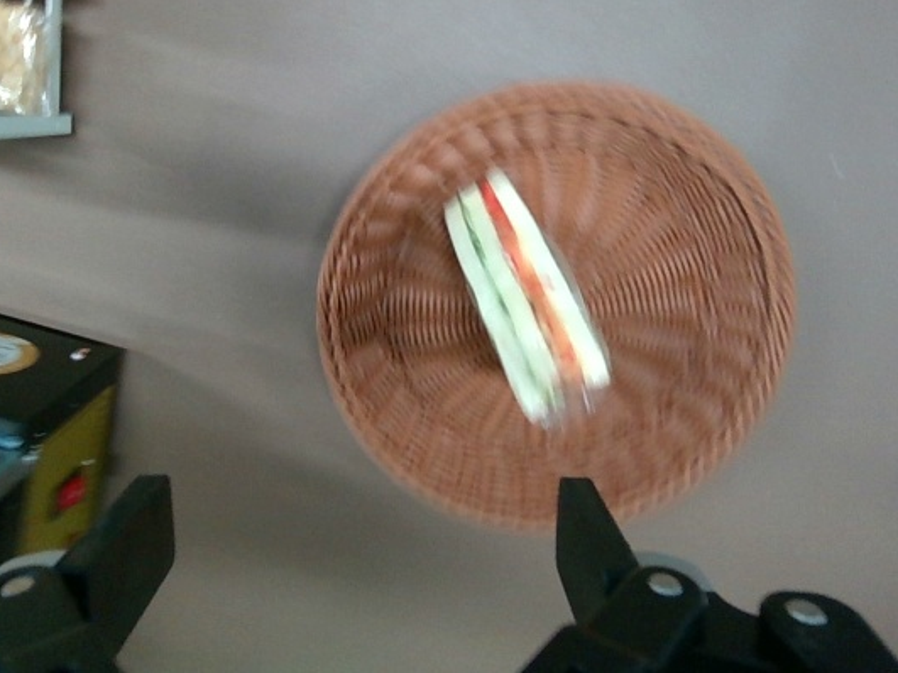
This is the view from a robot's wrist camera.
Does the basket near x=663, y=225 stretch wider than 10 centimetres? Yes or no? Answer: Yes.
